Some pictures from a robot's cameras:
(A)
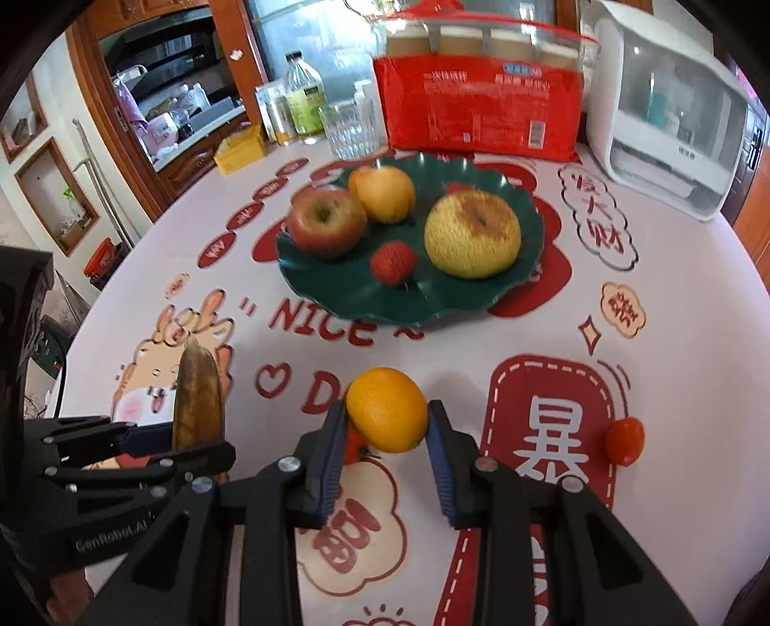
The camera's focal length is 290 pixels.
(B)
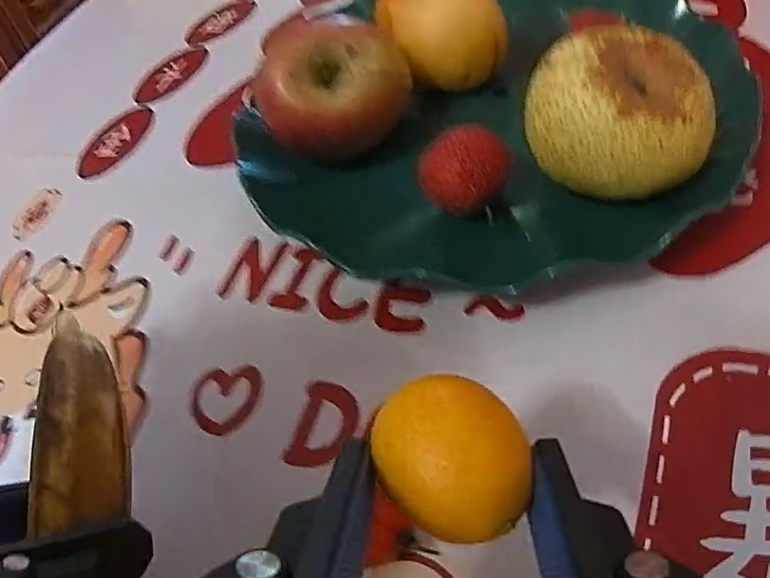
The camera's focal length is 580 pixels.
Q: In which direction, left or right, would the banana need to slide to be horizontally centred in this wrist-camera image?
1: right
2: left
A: 1
